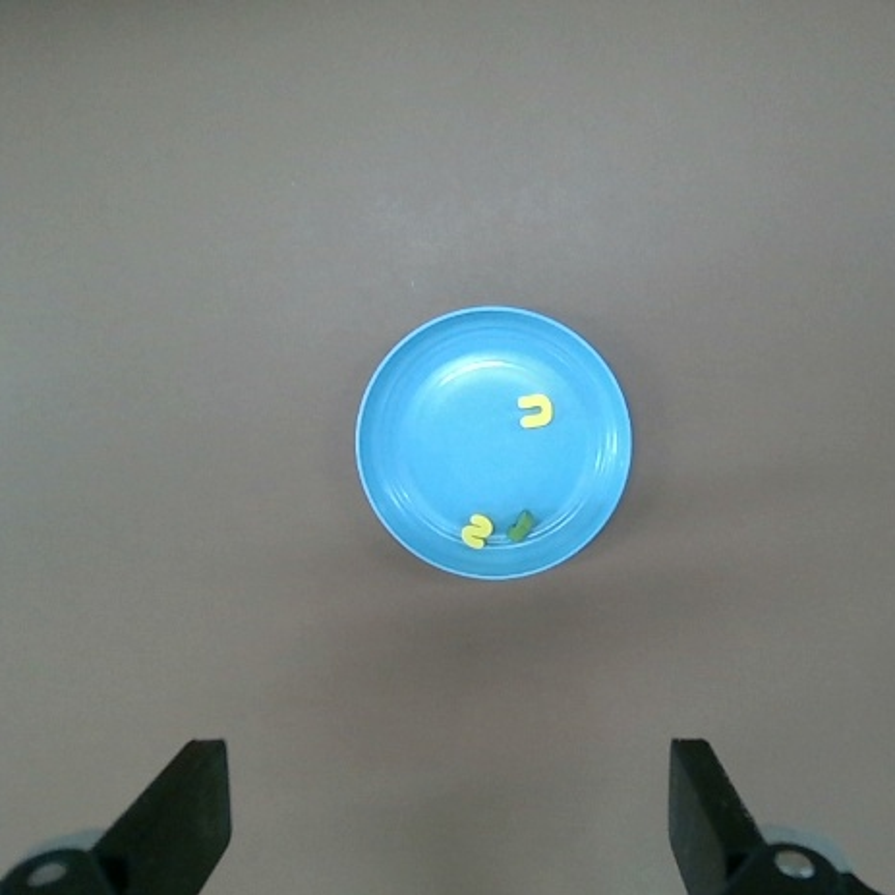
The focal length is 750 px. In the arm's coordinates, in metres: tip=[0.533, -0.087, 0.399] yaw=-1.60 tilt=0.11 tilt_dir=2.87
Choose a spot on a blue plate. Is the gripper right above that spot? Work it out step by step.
Blue plate: pixel (451, 453)
Going straight down, the gripper lands at: (498, 453)
Offset right in the picture ≈ -0.035 m
Offset up in the picture ≈ 0.001 m
Picture right, in the arm's axes = (cos(yaw), sin(yaw)) = (cos(-1.60), sin(-1.60)) = (-0.029, -1.000)
Picture up, in the arm's axes = (-sin(yaw), cos(yaw)) = (1.000, -0.029)
Move = offset right × picture right + offset up × picture up = -0.035 × (-0.029, -1.000) + 0.001 × (1.000, -0.029) = (0.002, 0.035) m
Target = tip + move = (0.533, -0.087) + (0.002, 0.035) = (0.535, -0.052) m
Distance to move = √(0.002² + 0.035²) = 0.035 m
Lined up (within 0.02 m)? 0.035 ≥ 0.02, so no
